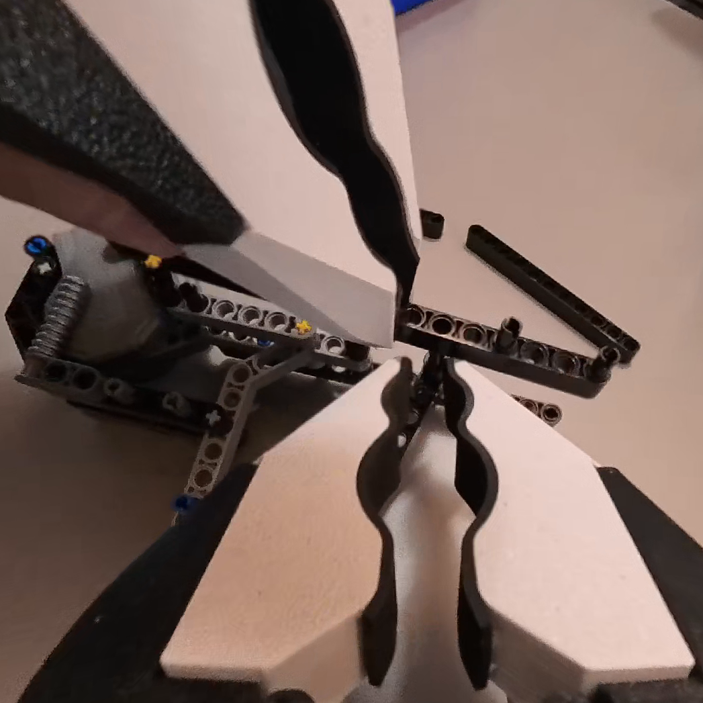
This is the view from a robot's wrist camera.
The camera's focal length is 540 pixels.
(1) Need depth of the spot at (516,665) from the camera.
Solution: 6.3 cm
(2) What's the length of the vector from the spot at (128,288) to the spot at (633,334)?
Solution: 18.2 cm
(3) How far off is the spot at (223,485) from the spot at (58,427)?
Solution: 12.3 cm
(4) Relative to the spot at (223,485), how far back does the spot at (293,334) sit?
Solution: 7.1 cm
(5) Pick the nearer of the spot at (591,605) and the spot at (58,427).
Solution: the spot at (591,605)
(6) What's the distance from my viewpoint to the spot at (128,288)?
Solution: 17.0 cm
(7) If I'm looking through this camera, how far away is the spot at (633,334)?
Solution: 20.7 cm
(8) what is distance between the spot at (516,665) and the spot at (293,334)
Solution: 11.6 cm
